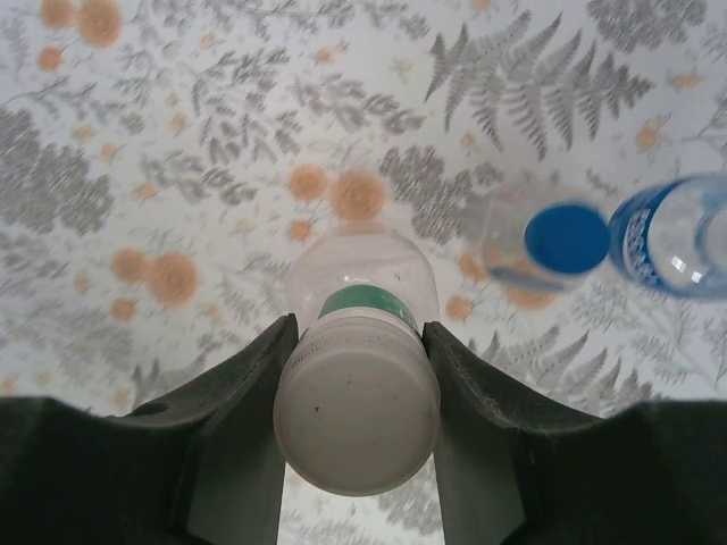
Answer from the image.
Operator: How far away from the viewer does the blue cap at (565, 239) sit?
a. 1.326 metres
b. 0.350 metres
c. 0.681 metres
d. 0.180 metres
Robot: d
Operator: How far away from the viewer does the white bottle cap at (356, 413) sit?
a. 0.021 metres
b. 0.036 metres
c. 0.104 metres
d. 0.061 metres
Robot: c
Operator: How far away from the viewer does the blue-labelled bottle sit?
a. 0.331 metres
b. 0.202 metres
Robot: b
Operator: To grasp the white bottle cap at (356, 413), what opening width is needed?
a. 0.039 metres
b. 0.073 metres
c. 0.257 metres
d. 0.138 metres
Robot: a
